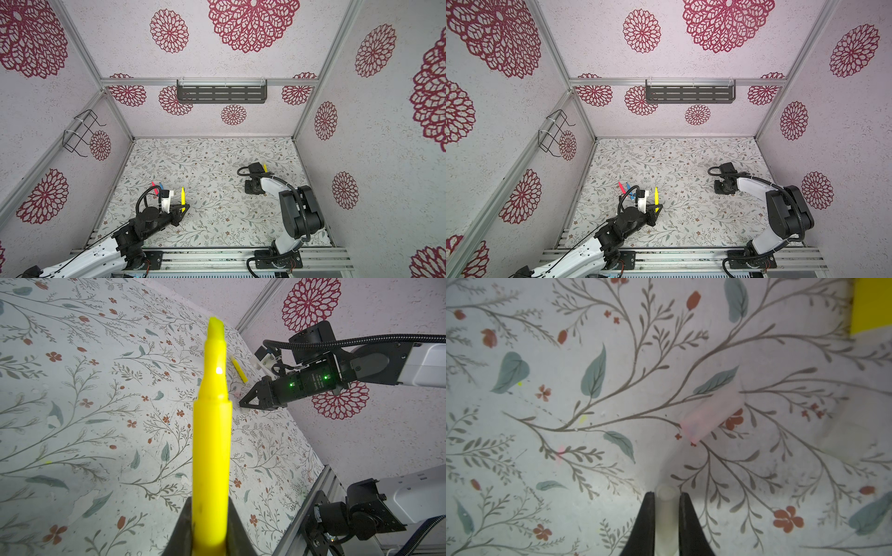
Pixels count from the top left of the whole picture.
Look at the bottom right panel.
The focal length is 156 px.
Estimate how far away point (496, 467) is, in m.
0.117
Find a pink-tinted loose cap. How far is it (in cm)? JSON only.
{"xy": [710, 417], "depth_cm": 9.8}
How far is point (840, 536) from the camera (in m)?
0.101
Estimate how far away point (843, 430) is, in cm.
9.3
